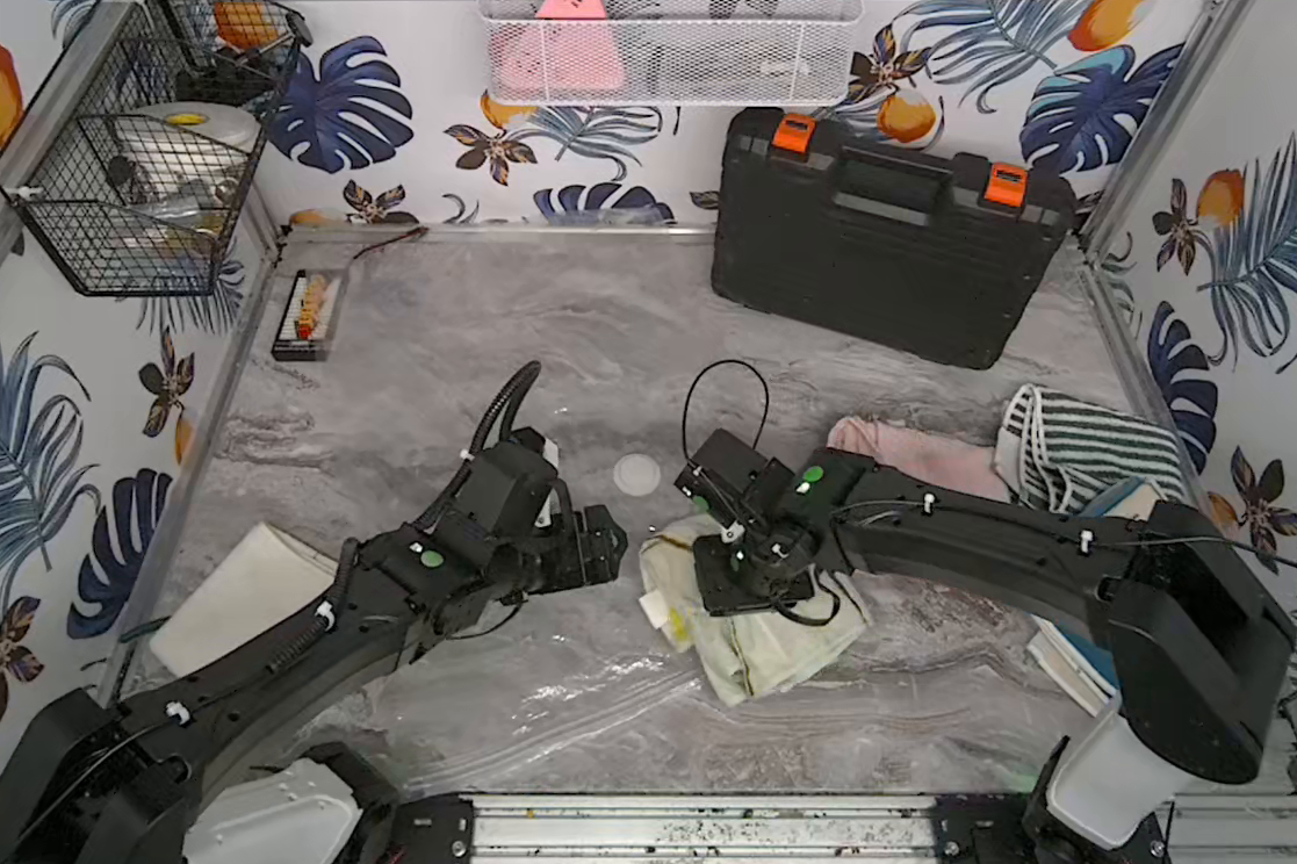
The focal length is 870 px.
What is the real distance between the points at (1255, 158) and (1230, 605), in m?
0.681
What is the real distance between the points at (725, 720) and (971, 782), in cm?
23.0
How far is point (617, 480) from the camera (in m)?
0.977
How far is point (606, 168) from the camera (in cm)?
119.8
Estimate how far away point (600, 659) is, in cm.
86.9
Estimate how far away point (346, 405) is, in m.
1.048
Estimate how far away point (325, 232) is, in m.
1.271
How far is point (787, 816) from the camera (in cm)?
78.6
